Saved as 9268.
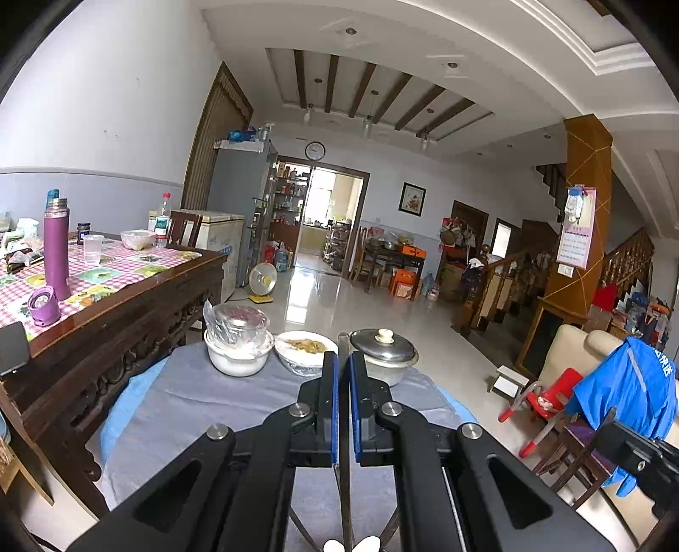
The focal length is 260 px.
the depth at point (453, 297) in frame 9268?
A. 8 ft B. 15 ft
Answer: B.
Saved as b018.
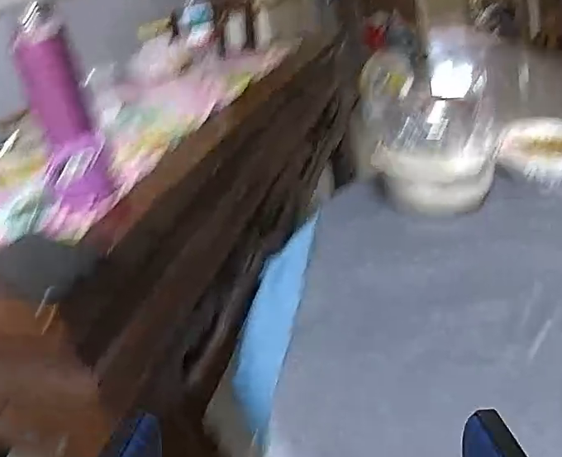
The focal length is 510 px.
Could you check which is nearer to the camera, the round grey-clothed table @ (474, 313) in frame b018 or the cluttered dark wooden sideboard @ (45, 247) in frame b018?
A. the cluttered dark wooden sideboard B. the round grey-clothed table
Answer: A.
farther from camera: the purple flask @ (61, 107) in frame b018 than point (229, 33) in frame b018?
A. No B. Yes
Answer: A.
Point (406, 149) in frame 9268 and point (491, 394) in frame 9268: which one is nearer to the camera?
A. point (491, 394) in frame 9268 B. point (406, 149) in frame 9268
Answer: A.
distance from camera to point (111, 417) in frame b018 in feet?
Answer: 1 ft.
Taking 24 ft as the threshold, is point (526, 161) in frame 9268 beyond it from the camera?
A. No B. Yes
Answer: A.
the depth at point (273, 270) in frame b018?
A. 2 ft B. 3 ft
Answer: A.
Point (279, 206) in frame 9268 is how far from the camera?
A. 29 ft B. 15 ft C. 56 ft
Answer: B.
